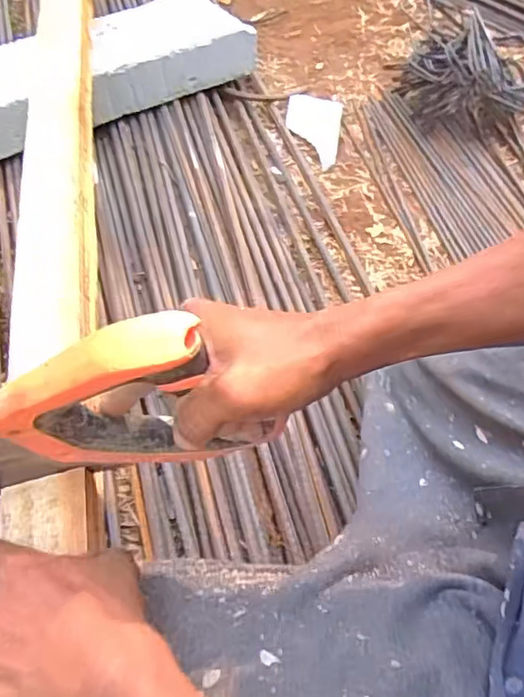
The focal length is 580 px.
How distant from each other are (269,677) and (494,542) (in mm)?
228

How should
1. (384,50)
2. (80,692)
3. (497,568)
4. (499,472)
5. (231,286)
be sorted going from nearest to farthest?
(80,692) → (497,568) → (499,472) → (231,286) → (384,50)

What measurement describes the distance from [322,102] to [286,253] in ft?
1.21

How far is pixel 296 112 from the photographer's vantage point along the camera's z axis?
101.8 centimetres

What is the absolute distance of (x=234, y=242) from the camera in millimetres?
888

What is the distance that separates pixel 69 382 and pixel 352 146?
34.20 inches

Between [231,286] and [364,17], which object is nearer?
[231,286]

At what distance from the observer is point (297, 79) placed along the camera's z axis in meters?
1.14

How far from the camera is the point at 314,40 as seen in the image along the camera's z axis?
47.69 inches

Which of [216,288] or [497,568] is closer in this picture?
[497,568]

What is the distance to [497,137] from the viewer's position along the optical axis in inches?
38.84

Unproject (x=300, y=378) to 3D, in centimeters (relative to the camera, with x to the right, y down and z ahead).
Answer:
(1.9, 1.4, 29.1)

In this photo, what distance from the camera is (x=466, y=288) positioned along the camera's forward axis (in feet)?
0.99

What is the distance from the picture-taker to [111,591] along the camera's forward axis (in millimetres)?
318

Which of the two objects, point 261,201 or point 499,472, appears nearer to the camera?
point 499,472

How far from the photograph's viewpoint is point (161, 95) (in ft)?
3.29

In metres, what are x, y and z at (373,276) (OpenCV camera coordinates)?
(0.165, -0.109, 0.853)

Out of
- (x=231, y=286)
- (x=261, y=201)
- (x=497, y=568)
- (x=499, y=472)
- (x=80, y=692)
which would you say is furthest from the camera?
(x=261, y=201)

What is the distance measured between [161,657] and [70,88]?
885 millimetres

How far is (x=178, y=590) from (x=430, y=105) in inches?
34.13

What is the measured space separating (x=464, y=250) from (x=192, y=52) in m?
0.57

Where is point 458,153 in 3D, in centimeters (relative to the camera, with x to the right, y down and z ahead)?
(33.6, -33.5, 96.9)

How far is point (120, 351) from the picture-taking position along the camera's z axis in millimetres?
272
